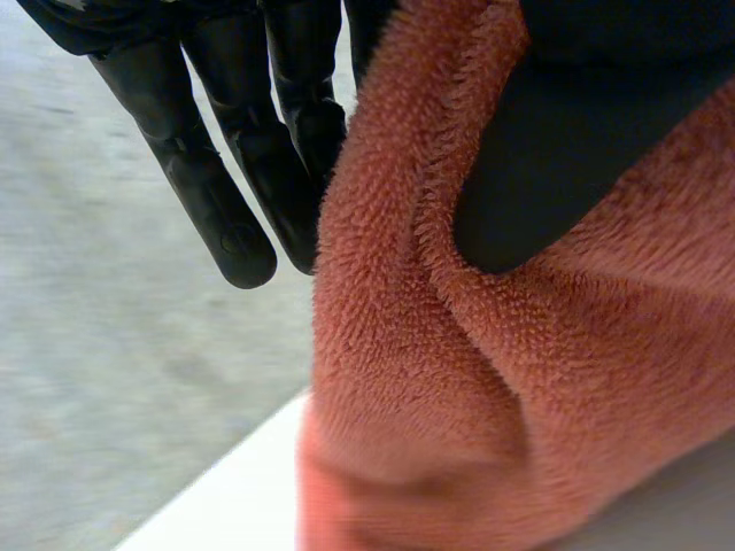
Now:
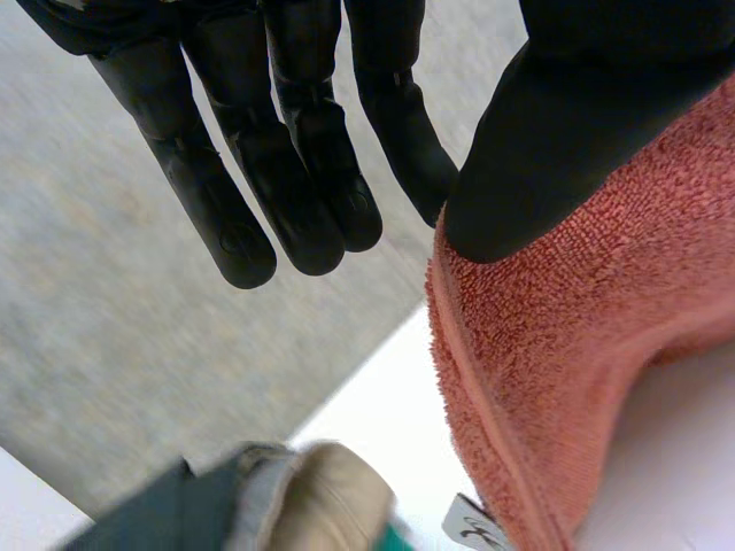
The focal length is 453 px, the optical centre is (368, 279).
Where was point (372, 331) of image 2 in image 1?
[110, 516]
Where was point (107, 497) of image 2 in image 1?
out of view
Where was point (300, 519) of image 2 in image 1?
out of view
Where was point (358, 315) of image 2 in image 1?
[88, 487]
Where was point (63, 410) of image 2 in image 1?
out of view
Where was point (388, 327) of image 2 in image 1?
[142, 509]
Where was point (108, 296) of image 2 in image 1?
out of view
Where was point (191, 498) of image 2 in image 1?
out of view
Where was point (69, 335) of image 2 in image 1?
out of view
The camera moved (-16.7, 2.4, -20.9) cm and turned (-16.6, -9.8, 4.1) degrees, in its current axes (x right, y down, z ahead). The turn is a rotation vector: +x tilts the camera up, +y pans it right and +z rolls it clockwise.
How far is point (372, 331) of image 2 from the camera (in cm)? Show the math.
In image 1: (110, 516)
Lens distortion: small
With the camera's turn undone = (110, 516) rotated by (16.6, 9.8, -4.1) degrees = (234, 369)
Disparity in x = 234 - 372 = -138 px
Pixels from centre = 234 - 368 = -134 px
Depth = (focal length · move right - pixels from centre · move ahead) / disparity = (453 · (-16.7) - (-134) · (-20.9)) / (-138) = (-7565.1 - 2800.6) / (-138) = -10365.7 / (-138) = 75.1 cm
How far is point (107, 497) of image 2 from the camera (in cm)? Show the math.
In image 1: out of view, so can't triangulate
Depth by eye ≈ 61.6 cm
